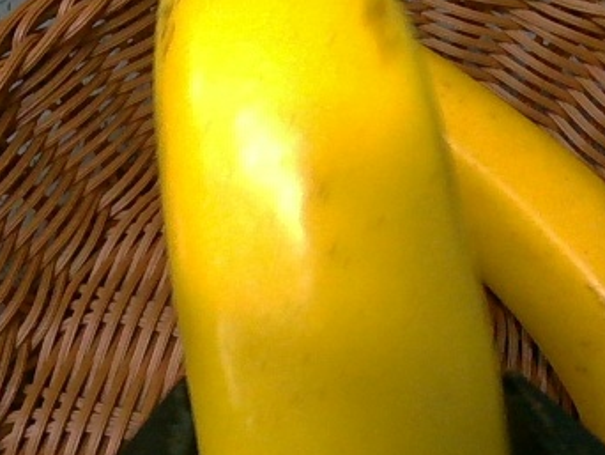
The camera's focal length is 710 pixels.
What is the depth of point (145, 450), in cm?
8.0
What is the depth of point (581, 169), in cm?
20.7
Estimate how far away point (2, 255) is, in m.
0.20
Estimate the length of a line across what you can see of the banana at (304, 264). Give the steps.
Physical size: about 3.3 cm
Edges: (171, 282), (466, 244)
Size in the image = sqrt((466 - 171)^2 + (282 - 244)^2) = 297 px
